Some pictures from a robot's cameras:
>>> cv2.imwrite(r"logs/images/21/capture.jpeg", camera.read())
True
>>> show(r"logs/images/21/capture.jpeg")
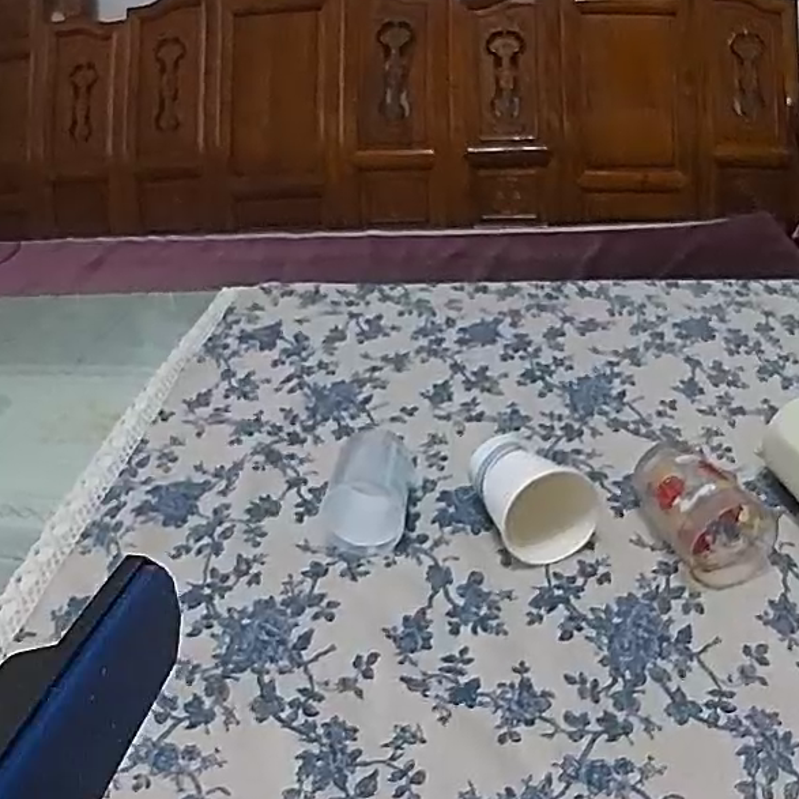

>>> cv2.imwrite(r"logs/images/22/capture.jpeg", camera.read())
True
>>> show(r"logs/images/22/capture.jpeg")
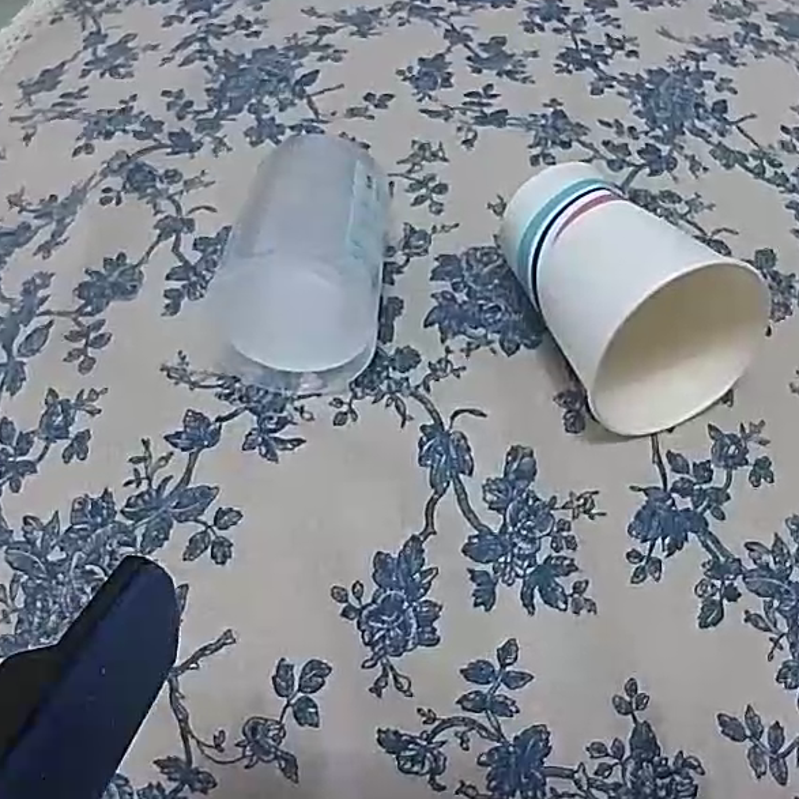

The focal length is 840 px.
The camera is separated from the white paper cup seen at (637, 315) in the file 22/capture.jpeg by 248mm.
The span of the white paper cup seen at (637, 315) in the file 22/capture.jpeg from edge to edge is 59mm.
